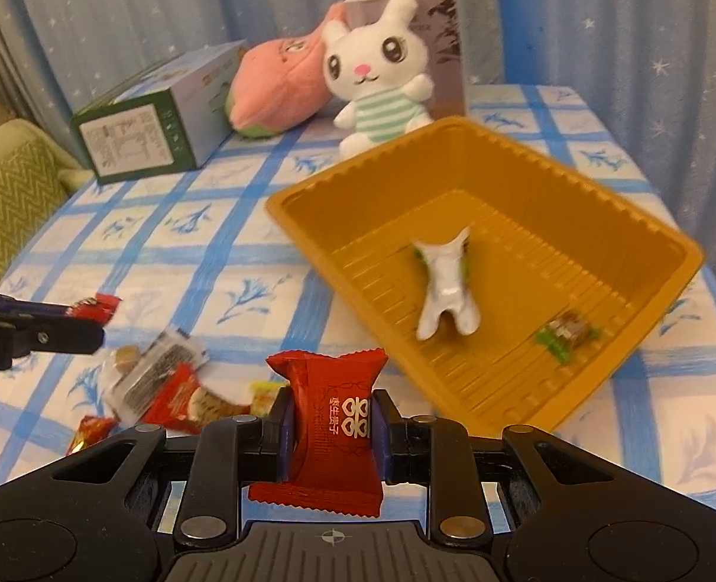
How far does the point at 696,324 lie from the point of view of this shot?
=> Around 27 cm
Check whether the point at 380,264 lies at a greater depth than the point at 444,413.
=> Yes
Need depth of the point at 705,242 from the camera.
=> Around 65 cm
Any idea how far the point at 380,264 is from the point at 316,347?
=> Around 9 cm
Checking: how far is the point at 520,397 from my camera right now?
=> Around 26 cm
